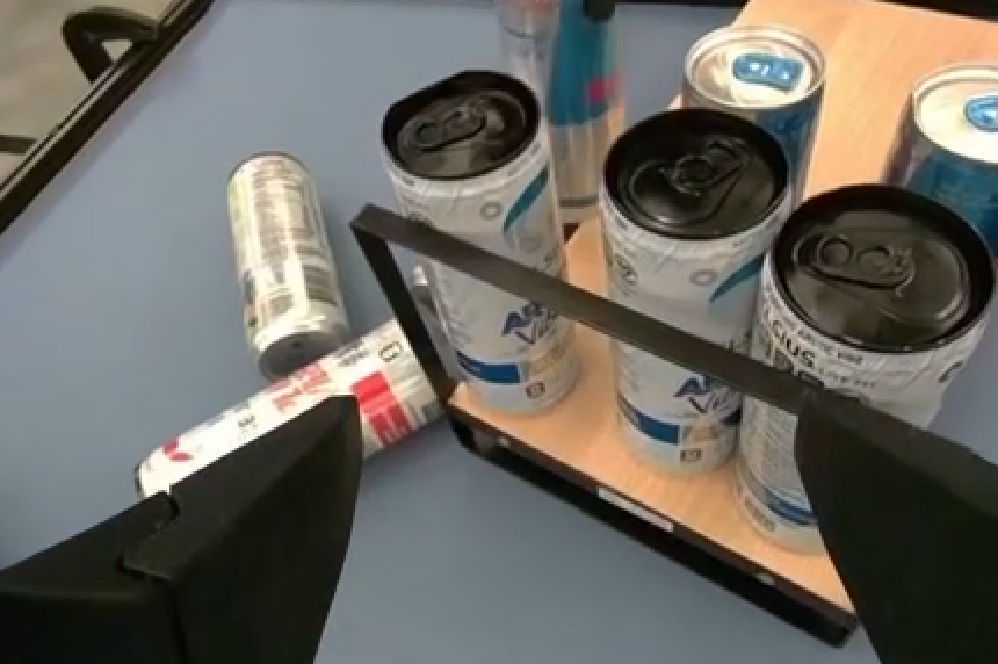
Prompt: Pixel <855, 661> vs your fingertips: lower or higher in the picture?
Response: Lower.

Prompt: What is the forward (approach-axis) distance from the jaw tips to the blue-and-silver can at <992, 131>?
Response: 146 millimetres.

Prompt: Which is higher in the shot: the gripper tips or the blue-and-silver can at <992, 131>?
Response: The blue-and-silver can at <992, 131>.

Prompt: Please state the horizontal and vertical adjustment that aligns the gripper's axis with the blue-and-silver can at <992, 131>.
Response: 143 millimetres right, 24 millimetres up.

